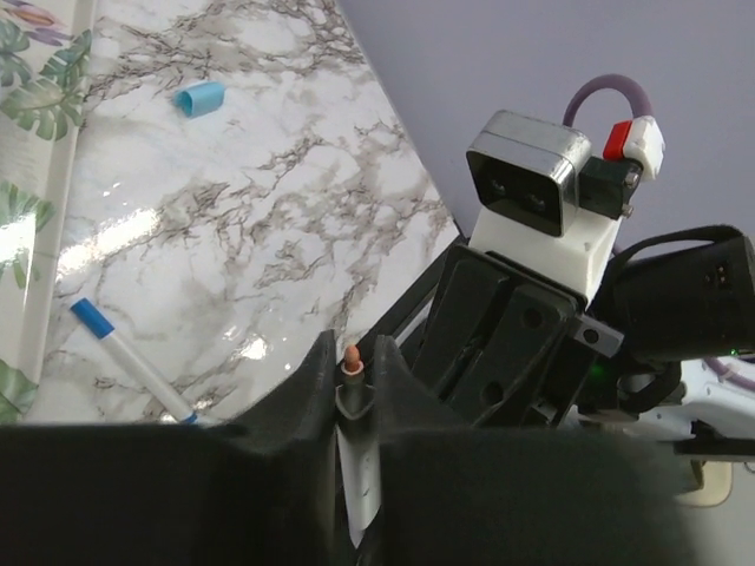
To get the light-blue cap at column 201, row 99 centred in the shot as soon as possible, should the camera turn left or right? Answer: left
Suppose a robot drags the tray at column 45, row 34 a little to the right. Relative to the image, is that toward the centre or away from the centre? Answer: toward the centre
